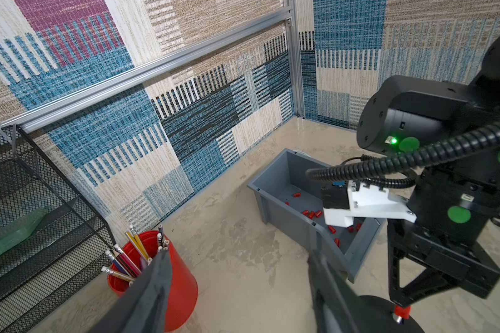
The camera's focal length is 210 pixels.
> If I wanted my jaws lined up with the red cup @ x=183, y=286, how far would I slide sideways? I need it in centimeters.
10.6 centimeters to the left.
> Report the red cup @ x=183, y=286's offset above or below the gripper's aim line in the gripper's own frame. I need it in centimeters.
30.6 centimeters down.
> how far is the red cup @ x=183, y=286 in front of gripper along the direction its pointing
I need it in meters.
0.169 meters.
